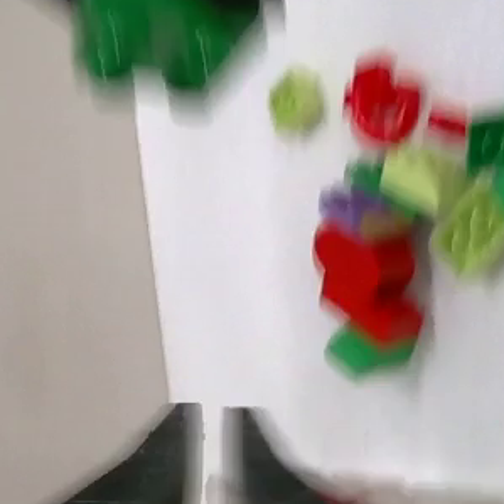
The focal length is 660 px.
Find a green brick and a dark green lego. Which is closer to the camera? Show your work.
Green brick: at (351, 351), depth ≈ 41.7 cm
Dark green lego: at (137, 17), depth ≈ 11.3 cm
Compare the depths: 11.3 < 41.7
Closer to the camera: dark green lego
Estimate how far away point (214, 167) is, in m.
0.592
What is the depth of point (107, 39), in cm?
11.6
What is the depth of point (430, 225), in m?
0.408
